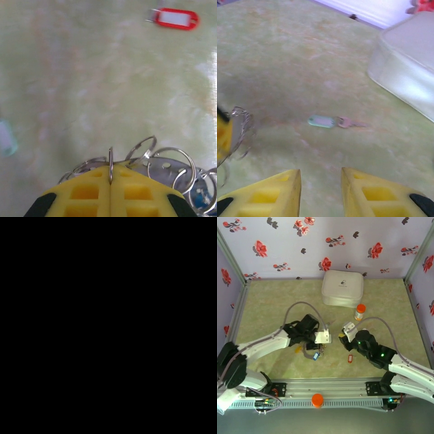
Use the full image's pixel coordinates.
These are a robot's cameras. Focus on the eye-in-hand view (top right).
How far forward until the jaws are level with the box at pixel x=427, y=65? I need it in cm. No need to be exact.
It's 24 cm.
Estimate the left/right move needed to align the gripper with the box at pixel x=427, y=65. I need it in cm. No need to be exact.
Should be 19 cm right.
